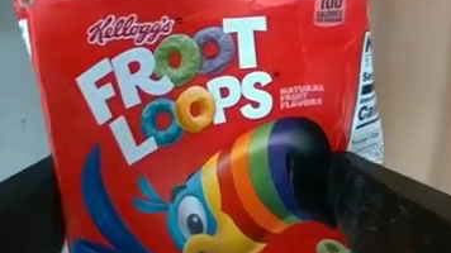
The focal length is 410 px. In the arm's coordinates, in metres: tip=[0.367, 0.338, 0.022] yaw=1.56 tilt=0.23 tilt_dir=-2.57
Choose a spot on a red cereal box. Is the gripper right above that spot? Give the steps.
Red cereal box: pixel (219, 122)
Where the gripper would land: (208, 170)
Gap right in the image ≈ 0.003 m
Gap up in the image ≈ 0.017 m
Image right, in the arm's axes = (cos(yaw), sin(yaw)) = (cos(1.56), sin(1.56)) = (0.011, 1.000)
Image up, in the arm's axes = (-sin(yaw), cos(yaw)) = (-1.000, 0.011)
Move = gap right × image right + gap up × image up = 0.003 × (0.011, 1.000) + 0.017 × (-1.000, 0.011) = (-0.017, 0.003) m
New position = tip + move = (0.367, 0.338) + (-0.017, 0.003) = (0.350, 0.341) m
Distance to move = √((-0.017)² + 0.003²) = 0.017 m
Lined up (within 0.02 m)? 0.017 < 0.02, so yes
